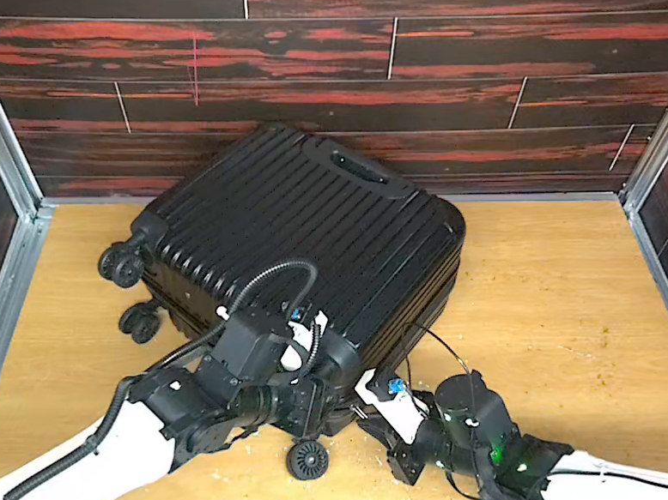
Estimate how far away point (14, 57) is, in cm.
101.2
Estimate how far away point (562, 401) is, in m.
0.955
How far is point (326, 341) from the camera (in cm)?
78.1
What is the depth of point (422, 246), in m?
0.864
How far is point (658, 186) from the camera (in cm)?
120.0
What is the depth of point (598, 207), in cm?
122.0
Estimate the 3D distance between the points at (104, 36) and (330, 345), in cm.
60.6
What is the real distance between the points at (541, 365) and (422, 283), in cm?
29.0
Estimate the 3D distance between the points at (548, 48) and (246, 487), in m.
0.809
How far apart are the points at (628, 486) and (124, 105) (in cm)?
91.6
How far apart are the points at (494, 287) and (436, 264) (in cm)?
27.5
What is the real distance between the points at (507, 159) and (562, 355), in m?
0.393
